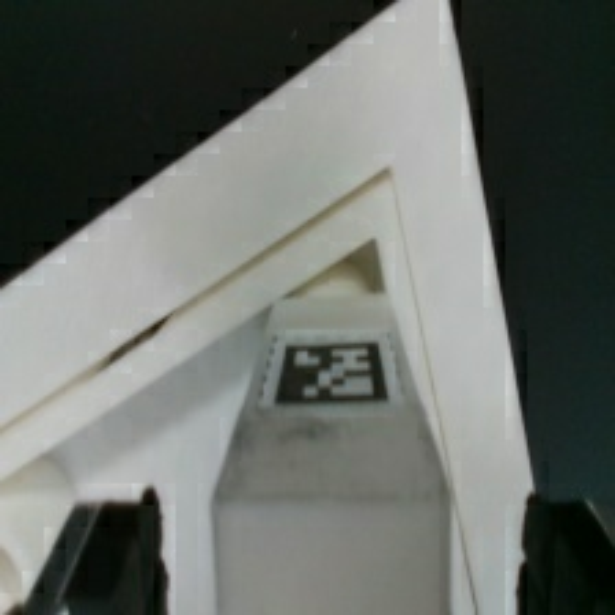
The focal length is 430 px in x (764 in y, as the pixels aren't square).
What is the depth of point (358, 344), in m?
0.097
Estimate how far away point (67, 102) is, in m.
0.142
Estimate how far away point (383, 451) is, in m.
0.065
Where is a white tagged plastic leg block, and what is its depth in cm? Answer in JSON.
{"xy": [330, 498], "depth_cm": 5.7}
